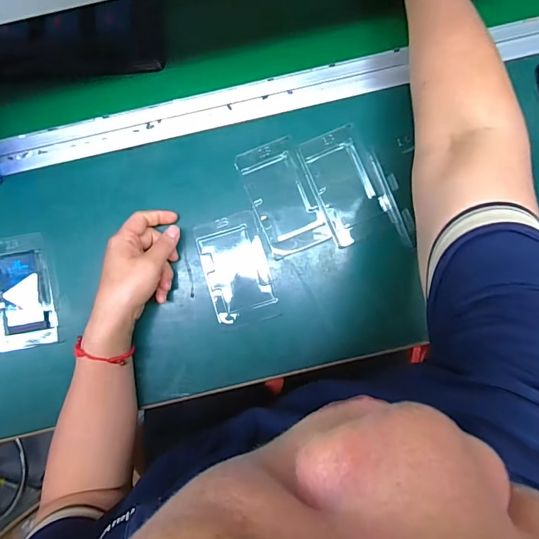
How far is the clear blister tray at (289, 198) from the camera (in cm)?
46.4
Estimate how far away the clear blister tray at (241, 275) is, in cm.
46.0
